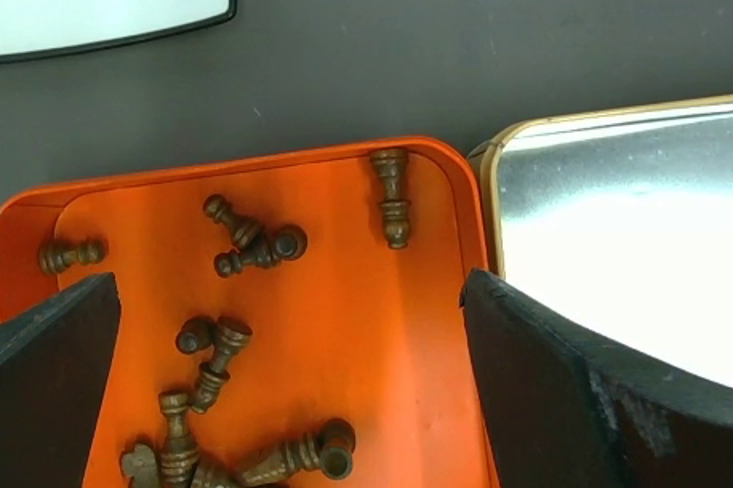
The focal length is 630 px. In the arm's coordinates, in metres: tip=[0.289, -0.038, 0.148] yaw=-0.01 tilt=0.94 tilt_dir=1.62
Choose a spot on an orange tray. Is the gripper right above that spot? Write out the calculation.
Orange tray: pixel (359, 343)
Where the gripper would land: (315, 273)
Gap right in the image ≈ 0.019 m
Gap up in the image ≈ -0.030 m
Image right, in the arm's axes = (cos(yaw), sin(yaw)) = (cos(-0.01), sin(-0.01)) = (1.000, -0.010)
Image up, in the arm's axes = (-sin(yaw), cos(yaw)) = (0.010, 1.000)
Move = gap right × image right + gap up × image up = 0.019 × (1.000, -0.010) + (-0.030) × (0.010, 1.000) = (0.019, -0.030) m
Target = tip + move = (0.289, -0.038) + (0.019, -0.030) = (0.308, -0.068) m
Length of the move = √(0.019² + (-0.030)²) = 0.036 m
Lined up (within 0.02 m)? 0.036 ≥ 0.02, so no
